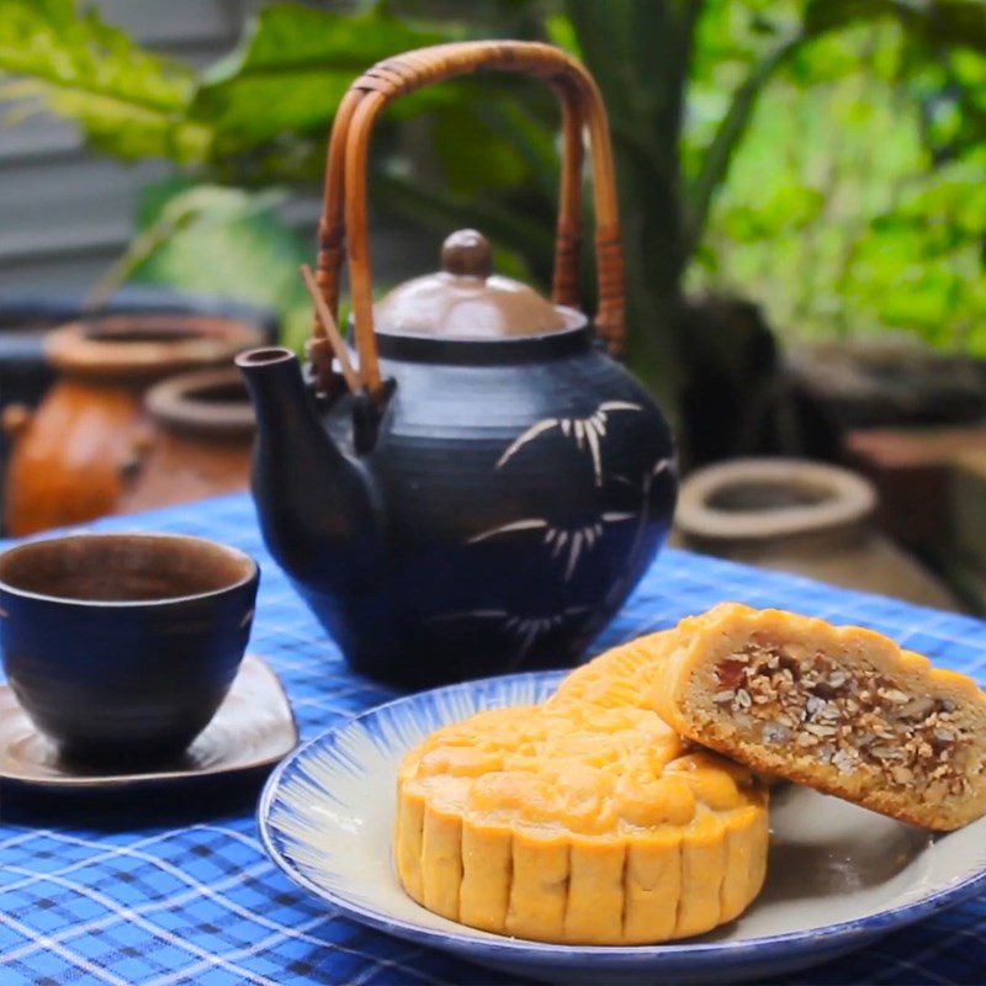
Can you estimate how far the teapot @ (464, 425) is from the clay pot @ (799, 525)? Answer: 50.7 cm
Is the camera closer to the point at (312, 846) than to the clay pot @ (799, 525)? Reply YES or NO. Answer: YES
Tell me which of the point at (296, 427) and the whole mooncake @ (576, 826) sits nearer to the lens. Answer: the whole mooncake @ (576, 826)
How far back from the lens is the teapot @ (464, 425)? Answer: 78.6 cm
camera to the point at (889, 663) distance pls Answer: 63.5 cm
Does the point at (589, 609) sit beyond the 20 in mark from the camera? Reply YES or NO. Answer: YES
